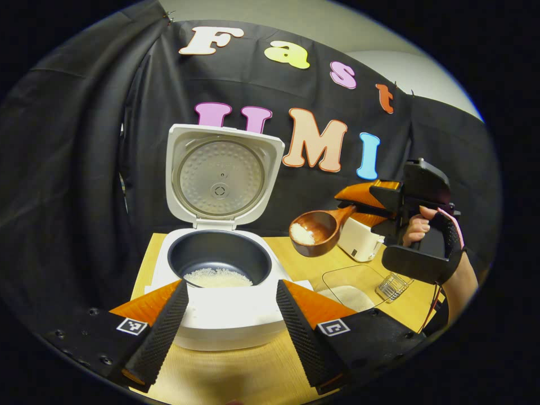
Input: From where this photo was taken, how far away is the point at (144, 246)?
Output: 60.7cm
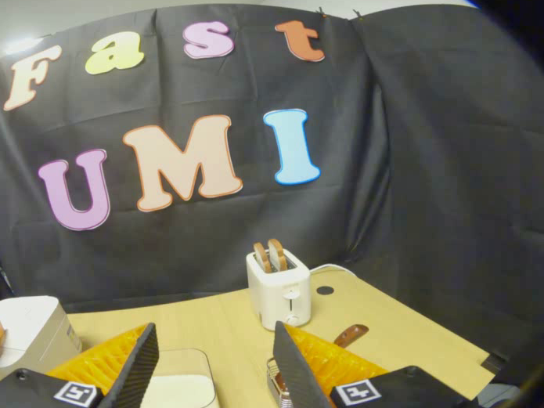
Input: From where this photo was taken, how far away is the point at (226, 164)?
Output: 81.2cm
